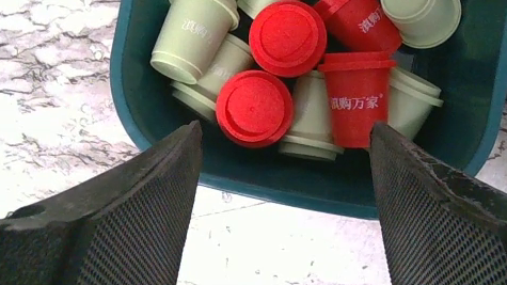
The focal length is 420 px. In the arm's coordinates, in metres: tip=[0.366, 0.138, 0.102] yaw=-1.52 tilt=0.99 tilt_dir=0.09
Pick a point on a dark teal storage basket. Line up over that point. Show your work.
Dark teal storage basket: at (471, 66)
Where the gripper would land: (286, 135)
Gap right in the image ≈ 0.084 m
Gap up in the image ≈ 0.031 m
Image right, in the arm's axes = (cos(yaw), sin(yaw)) = (cos(-1.52), sin(-1.52)) = (0.051, -0.999)
Image up, in the arm's axes = (-sin(yaw), cos(yaw)) = (0.999, 0.051)
Move = gap right × image right + gap up × image up = 0.084 × (0.051, -0.999) + 0.031 × (0.999, 0.051) = (0.035, -0.082) m
New position = tip + move = (0.366, 0.138) + (0.035, -0.082) = (0.401, 0.056) m
Length of the move = √(0.035² + (-0.082)²) = 0.089 m
Lined up before moving (within 0.02 m)? 0.089 ≥ 0.02, so no
